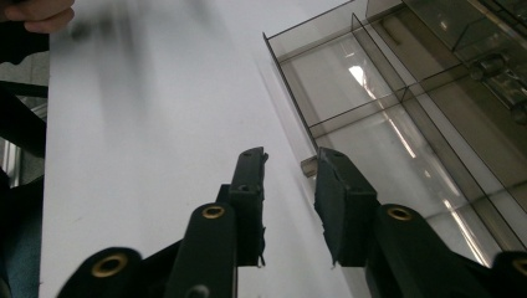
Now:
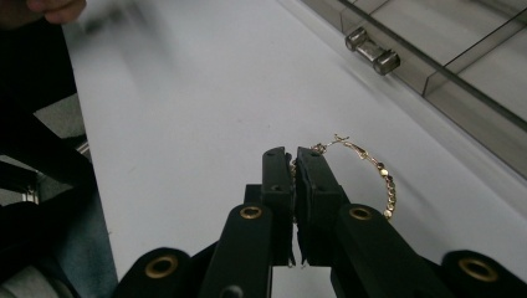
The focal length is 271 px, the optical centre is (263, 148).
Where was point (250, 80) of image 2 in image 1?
[210, 157]
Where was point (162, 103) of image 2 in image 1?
[123, 151]
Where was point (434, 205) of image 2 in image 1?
out of view
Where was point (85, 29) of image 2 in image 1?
[71, 32]
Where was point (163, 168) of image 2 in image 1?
[106, 227]
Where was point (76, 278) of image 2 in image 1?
[16, 285]
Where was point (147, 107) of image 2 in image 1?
[108, 150]
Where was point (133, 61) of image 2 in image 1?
[109, 89]
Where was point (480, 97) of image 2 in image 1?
hidden
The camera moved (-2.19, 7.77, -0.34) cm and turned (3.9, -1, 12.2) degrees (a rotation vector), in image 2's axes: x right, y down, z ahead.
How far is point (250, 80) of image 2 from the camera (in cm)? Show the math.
Same point in image 1: (210, 157)
Lens distortion: small
Without the rotation = (210, 157) rotated by (-3.9, 1, -12.2) degrees = (220, 186)
Shift in y = 186 − 80 = 106 px
Pixels from centre = 186 − 148 = 38 px
Depth = (focal length × move down − pixels from centre × move ahead) / shift = (271 × 7.77 − 38 × (-0.34)) / 106 = (2105.67 − (-12.92)) / 106 = 2118.59 / 106 = 20.0 cm
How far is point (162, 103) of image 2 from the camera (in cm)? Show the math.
Same point in image 1: (123, 151)
Lens distortion: small
Without the rotation = (123, 151) rotated by (-3.9, 1, -12.2) degrees = (134, 198)
Shift in y = 198 − 103 = 95 px
Pixels from centre = 198 − 148 = 50 px
Depth = (focal length × move down − pixels from centre × move ahead) / shift = (271 × 7.77 − 50 × (-0.34)) / 95 = (2105.67 − (-17)) / 95 = 2122.67 / 95 = 22.3 cm
